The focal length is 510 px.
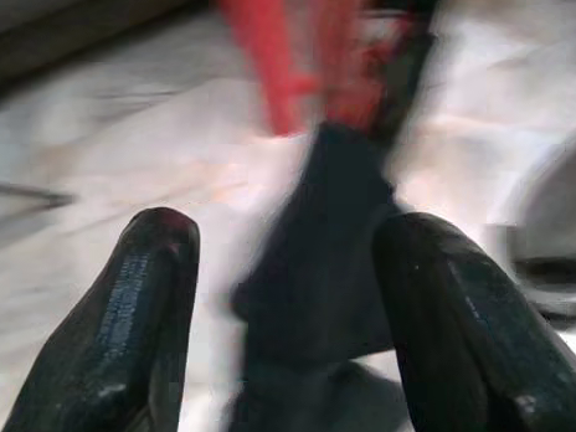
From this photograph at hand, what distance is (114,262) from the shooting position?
0.074m

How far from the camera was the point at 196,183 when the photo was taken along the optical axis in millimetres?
1025

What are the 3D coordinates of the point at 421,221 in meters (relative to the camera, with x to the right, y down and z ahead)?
(0.023, 0.001, 0.090)

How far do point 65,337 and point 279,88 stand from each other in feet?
3.067

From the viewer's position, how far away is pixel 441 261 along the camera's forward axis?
76 millimetres

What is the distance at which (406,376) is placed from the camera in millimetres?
87

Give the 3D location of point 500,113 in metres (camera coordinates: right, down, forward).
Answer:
(0.398, -0.193, 0.967)

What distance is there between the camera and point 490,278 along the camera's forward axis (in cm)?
7.2

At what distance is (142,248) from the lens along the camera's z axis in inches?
2.94

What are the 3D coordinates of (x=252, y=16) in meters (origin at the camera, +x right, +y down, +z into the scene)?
(-0.064, -0.354, 0.880)

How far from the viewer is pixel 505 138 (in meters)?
0.924

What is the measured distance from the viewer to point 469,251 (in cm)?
7.9

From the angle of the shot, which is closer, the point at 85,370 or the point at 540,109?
the point at 85,370

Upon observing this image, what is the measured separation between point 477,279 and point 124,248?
0.171ft

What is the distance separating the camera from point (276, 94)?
38.12 inches
